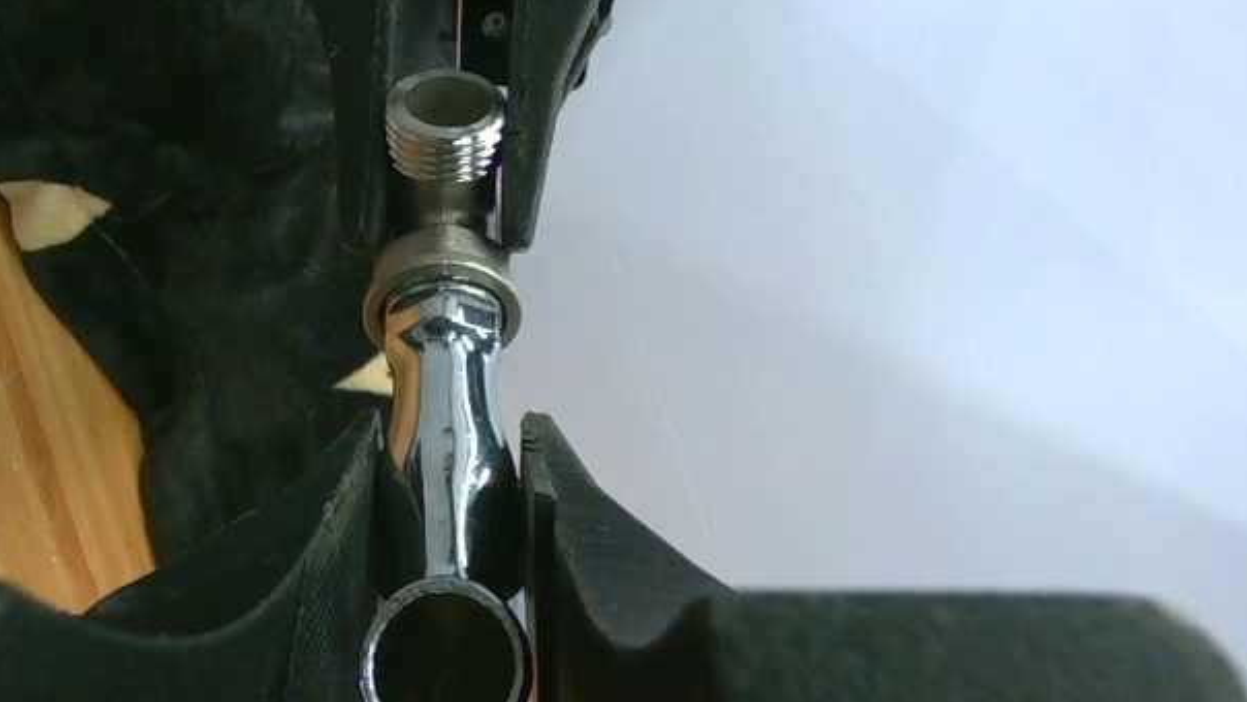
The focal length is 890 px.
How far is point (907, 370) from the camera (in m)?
0.710
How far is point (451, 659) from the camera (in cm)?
10.8
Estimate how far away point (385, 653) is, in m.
0.108
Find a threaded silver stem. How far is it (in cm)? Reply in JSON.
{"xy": [444, 104], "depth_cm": 14.6}
